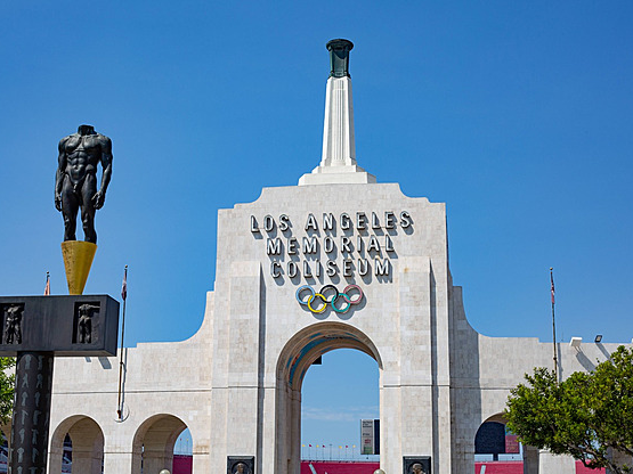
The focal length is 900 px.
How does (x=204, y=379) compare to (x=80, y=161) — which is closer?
(x=80, y=161)

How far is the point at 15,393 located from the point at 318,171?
32.6 meters

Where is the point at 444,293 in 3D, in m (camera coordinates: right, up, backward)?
(6.96, -3.08, -49.26)

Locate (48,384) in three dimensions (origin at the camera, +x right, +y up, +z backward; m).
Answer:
(-6.76, -3.73, -22.85)

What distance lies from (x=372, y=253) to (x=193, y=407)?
13.3m

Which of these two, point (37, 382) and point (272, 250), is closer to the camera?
point (37, 382)

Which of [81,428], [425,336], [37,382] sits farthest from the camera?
[81,428]

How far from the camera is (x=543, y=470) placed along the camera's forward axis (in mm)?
49492

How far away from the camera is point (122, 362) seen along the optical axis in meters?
52.3

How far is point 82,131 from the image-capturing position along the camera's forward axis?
2474 centimetres

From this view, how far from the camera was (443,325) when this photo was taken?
160 ft

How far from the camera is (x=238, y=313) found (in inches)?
1969

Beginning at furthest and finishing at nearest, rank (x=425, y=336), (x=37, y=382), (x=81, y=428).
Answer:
(x=81, y=428)
(x=425, y=336)
(x=37, y=382)

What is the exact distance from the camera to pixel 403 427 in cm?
4758

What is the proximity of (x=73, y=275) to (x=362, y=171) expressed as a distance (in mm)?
31009

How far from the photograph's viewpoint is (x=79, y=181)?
24176 millimetres

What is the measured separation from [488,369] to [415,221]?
912 centimetres

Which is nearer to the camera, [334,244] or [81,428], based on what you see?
[334,244]

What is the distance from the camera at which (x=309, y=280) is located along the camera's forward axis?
50.3m

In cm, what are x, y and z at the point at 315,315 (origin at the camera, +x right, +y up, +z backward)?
(-6, -430, -4975)

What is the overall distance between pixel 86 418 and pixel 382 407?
69.6ft

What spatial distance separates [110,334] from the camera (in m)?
22.8

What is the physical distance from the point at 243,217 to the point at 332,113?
865cm
